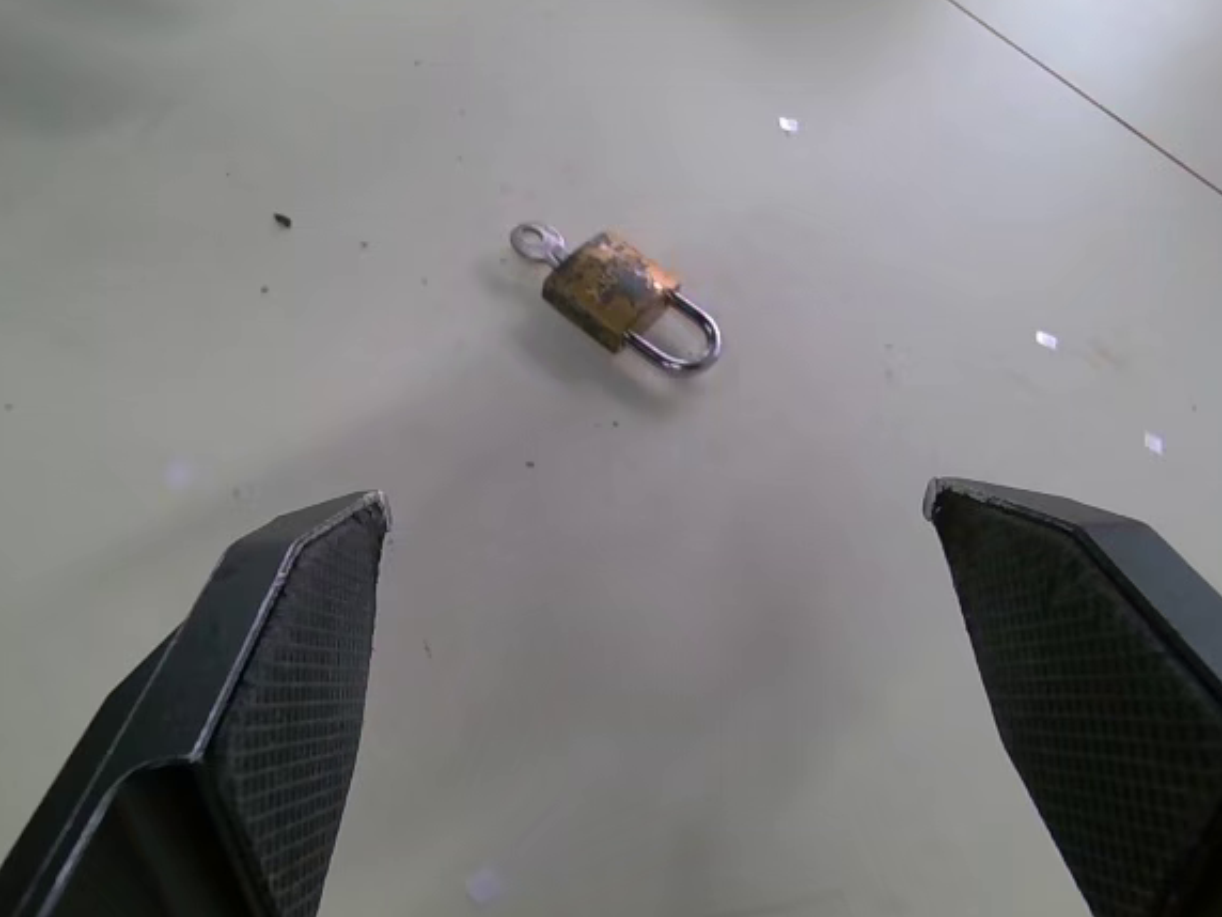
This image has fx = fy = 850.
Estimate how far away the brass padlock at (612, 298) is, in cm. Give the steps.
Physical size: about 2.3 cm
Opposite edges: (586, 333), (642, 258)
Size in pixels = sqrt((642 - 586)^2 + (333 - 258)^2) = 94 px
Distance = focal length * physical size / size in pixels = 850 * 2.3 / 94 = 20.8 cm
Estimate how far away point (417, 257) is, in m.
0.21
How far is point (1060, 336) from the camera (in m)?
0.22
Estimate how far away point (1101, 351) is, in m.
0.22
